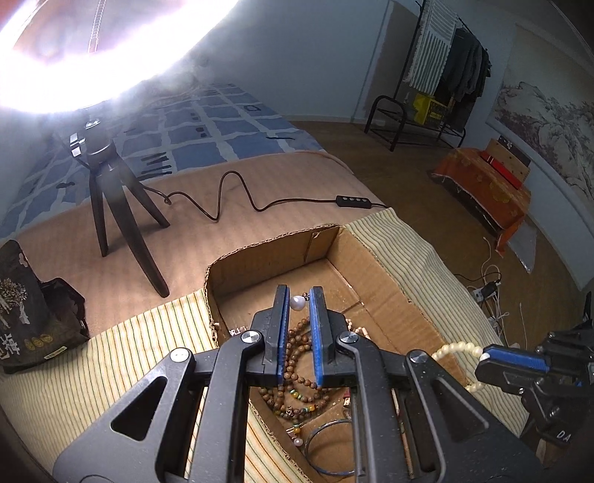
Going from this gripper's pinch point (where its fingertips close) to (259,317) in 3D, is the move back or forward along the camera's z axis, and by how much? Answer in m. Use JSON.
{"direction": "back", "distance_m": 0.036}

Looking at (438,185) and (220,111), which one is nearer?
(220,111)

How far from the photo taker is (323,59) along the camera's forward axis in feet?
4.32

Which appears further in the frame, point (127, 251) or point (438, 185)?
point (438, 185)

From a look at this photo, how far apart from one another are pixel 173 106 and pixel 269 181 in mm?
662

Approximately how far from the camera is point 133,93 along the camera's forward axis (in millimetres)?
584

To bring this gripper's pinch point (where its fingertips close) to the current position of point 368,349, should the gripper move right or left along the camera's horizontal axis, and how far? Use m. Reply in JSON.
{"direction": "right", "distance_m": 0.025}

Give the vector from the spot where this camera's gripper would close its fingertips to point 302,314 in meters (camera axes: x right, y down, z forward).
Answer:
(0.006, 0.051, 0.108)

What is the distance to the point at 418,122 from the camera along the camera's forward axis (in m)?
1.62

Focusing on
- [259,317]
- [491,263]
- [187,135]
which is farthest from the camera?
[491,263]

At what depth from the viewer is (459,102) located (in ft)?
4.62

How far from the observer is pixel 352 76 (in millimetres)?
1513

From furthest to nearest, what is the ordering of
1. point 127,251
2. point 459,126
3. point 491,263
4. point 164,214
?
point 459,126, point 491,263, point 164,214, point 127,251

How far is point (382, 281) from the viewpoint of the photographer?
233mm

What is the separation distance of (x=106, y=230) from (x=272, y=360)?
0.36 m

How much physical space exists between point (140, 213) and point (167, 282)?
5.69 inches

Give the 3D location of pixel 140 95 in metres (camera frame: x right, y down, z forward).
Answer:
(-0.616, -0.544, 0.611)

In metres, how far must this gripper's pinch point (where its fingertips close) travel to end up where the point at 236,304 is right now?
0.13

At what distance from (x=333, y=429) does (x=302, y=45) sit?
1792mm

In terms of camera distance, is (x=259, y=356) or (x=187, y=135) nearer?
(x=259, y=356)

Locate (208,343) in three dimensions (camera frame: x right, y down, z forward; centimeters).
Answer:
(-9.1, 11.1, 20.0)

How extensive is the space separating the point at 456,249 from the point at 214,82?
1642 millimetres

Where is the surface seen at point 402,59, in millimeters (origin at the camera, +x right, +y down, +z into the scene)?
(974, -1627, 1493)

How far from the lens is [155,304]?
8.65 inches

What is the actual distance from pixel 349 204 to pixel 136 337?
1.259 feet

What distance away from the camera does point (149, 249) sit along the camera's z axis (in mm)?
268

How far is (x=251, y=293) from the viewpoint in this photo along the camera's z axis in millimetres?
245
